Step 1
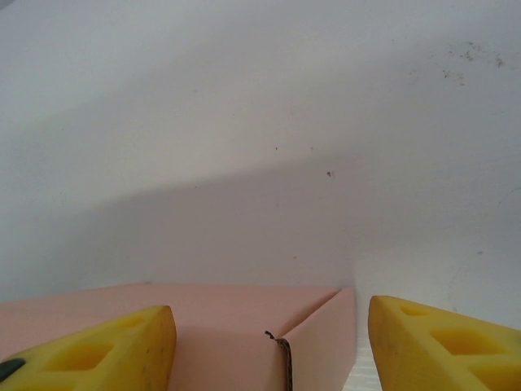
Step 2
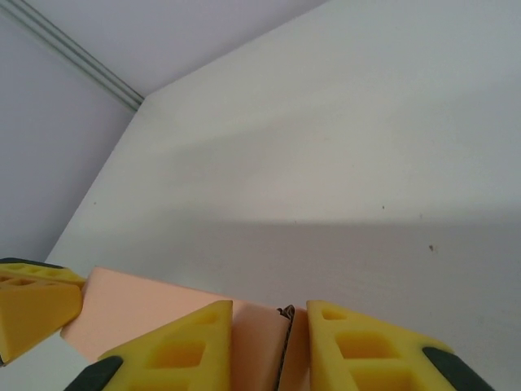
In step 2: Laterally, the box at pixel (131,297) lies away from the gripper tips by 6 centimeters left.
